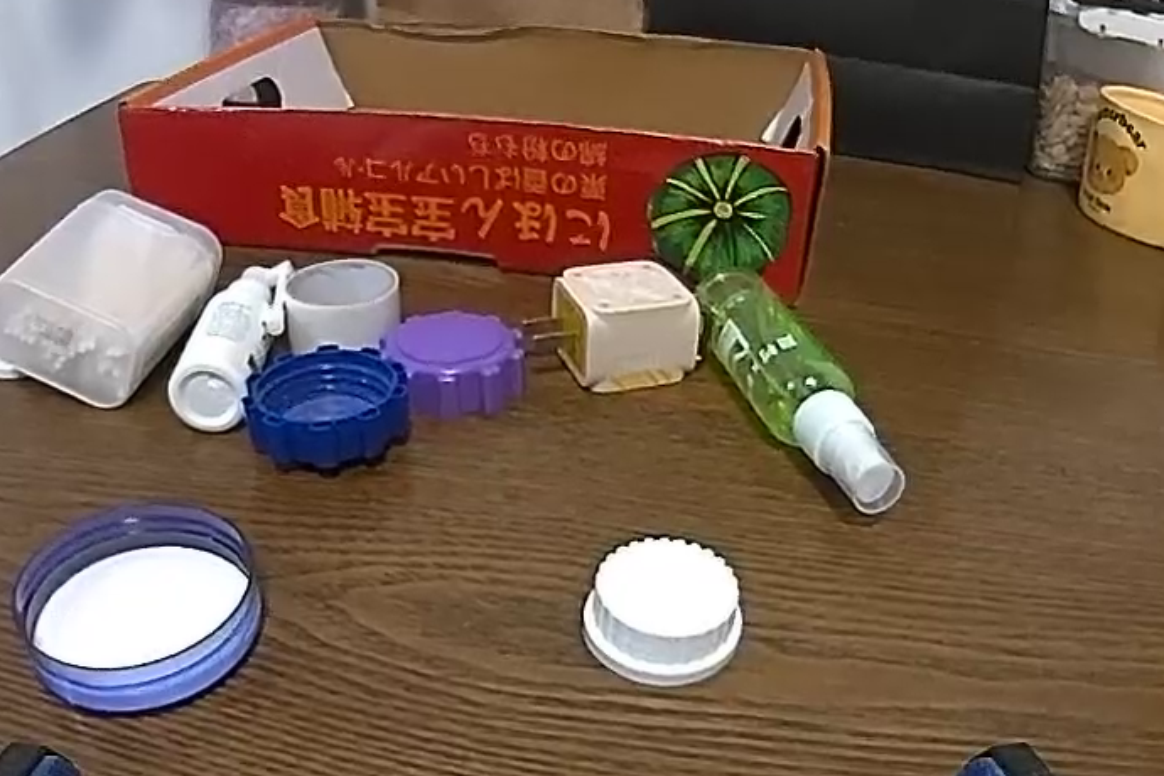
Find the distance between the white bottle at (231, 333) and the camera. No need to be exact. Roughly 14 inches from the viewpoint.
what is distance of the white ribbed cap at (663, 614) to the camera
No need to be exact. Approximately 10 inches.
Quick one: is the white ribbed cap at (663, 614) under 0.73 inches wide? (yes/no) no
